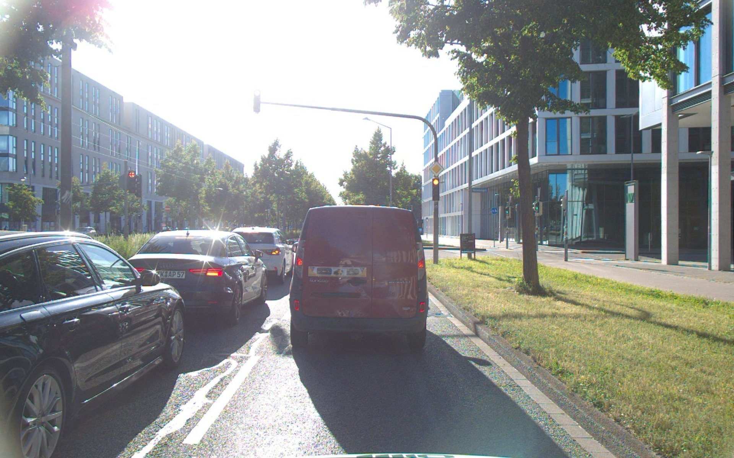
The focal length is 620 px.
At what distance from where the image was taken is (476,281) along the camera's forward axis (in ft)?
52.0

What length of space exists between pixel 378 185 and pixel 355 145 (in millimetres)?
5907

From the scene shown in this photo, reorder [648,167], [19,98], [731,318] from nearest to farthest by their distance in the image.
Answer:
[731,318] < [19,98] < [648,167]

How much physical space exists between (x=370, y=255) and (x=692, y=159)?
4726 cm

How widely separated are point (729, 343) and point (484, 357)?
10.6ft

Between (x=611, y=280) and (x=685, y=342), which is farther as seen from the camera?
(x=611, y=280)

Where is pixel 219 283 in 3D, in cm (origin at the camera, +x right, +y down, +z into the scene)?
(-223, 80, 895)

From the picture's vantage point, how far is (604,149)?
48.9 metres

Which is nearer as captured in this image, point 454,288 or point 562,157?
point 454,288

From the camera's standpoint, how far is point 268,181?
68978mm

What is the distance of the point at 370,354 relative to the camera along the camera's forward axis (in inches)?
300

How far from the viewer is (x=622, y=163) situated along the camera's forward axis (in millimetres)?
49920

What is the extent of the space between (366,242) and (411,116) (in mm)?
16751

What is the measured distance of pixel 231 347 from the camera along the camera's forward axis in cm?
778

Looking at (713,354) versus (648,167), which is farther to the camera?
(648,167)

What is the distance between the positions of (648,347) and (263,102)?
727 inches

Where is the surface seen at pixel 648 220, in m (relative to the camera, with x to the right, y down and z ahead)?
(23.47, -0.42, 52.57)

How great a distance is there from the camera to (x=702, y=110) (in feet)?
92.9

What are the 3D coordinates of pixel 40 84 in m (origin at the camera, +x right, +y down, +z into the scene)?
(-8.37, -3.38, 15.54)

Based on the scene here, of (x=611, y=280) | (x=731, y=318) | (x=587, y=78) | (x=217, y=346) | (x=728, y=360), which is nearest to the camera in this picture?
(x=728, y=360)

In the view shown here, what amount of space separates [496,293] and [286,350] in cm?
637

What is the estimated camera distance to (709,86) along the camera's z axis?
25780 mm

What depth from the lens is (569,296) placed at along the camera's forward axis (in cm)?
1269
